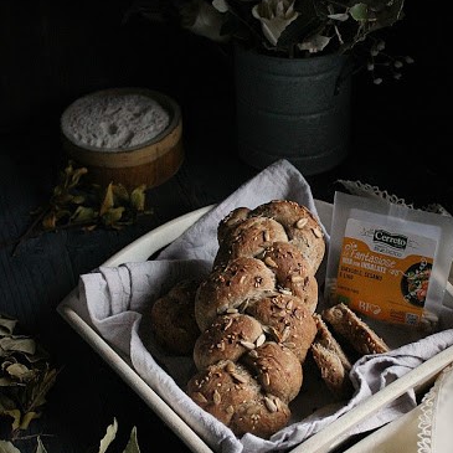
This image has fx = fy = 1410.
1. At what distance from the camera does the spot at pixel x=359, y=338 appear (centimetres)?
136.2
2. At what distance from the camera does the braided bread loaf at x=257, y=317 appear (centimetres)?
132.9
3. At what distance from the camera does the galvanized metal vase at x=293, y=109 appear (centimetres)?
162.6
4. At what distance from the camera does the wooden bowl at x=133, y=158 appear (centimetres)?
161.8
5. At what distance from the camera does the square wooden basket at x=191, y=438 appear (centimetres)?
125.5
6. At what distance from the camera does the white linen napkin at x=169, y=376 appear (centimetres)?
132.1
